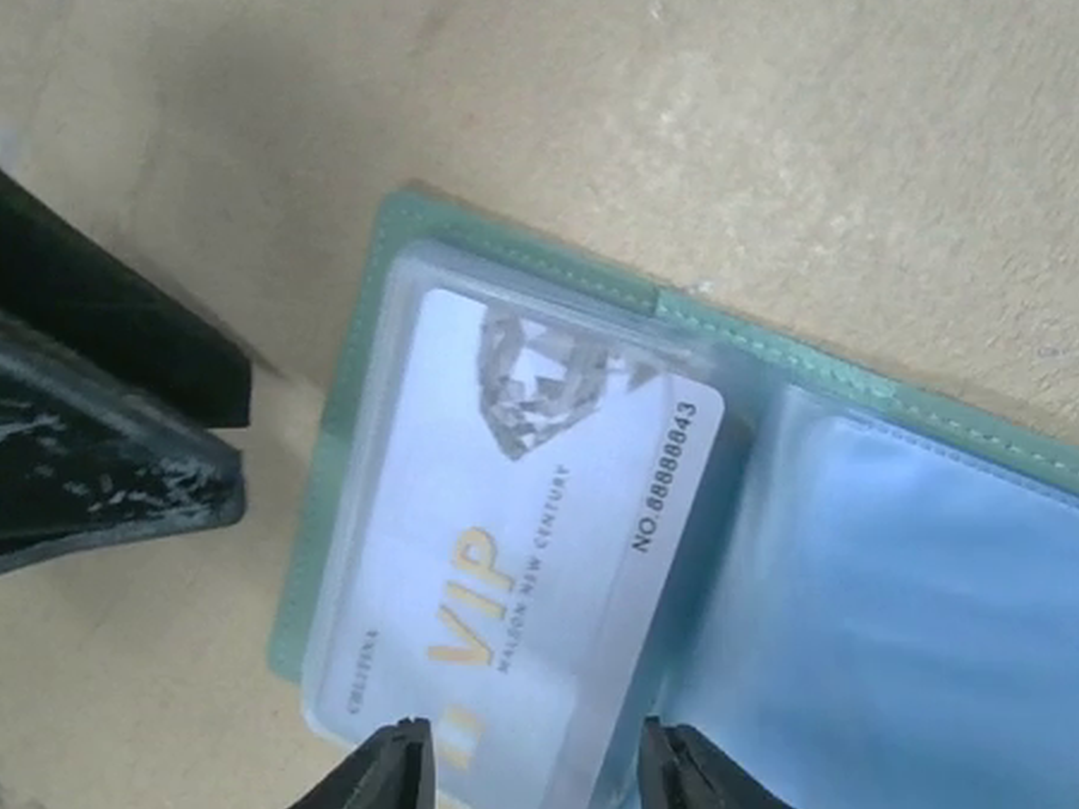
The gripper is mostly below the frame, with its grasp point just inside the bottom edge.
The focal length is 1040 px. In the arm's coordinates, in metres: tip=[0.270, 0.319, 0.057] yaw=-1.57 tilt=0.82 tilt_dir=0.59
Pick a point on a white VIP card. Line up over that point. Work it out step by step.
White VIP card: at (551, 436)
Spot straight below the gripper: (630, 718)
Gap right in the image ≈ -0.011 m
Gap up in the image ≈ 0.047 m
Image right, in the arm's axes = (cos(yaw), sin(yaw)) = (cos(-1.57), sin(-1.57)) = (0.001, -1.000)
Image up, in the arm's axes = (-sin(yaw), cos(yaw)) = (1.000, 0.001)
Move = gap right × image right + gap up × image up = -0.011 × (0.001, -1.000) + 0.047 × (1.000, 0.001) = (0.047, 0.011) m
Target = tip + move = (0.270, 0.319) + (0.047, 0.011) = (0.317, 0.330) m
Length of the move = √(0.047² + 0.011²) = 0.048 m
Lined up before the move (within 0.02 m)? 0.048 ≥ 0.02, so no
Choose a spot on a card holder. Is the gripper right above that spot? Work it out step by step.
Card holder: at (967, 623)
Spot straight below the gripper: (630, 718)
Gap right in the image ≈ 0.050 m
Gap up in the image ≈ 0.018 m
Image right, in the arm's axes = (cos(yaw), sin(yaw)) = (cos(-1.57), sin(-1.57)) = (0.001, -1.000)
Image up, in the arm's axes = (-sin(yaw), cos(yaw)) = (1.000, 0.001)
Move = gap right × image right + gap up × image up = 0.050 × (0.001, -1.000) + 0.018 × (1.000, 0.001) = (0.018, -0.050) m
Target = tip + move = (0.270, 0.319) + (0.018, -0.050) = (0.288, 0.269) m
Length of the move = √(0.018² + (-0.050)²) = 0.053 m
Lined up (within 0.02 m)? 0.053 ≥ 0.02, so no
